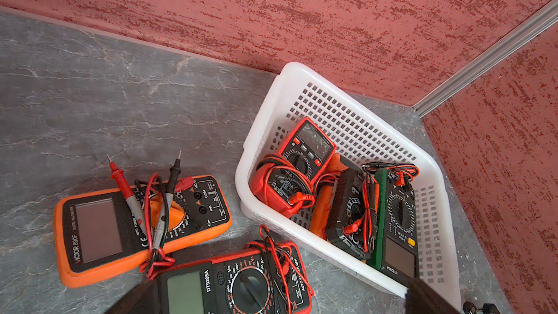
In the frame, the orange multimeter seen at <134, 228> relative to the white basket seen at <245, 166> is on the left.
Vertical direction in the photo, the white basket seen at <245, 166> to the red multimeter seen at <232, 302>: down.
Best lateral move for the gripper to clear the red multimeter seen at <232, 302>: right.
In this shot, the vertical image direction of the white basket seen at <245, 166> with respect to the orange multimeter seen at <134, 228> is up.
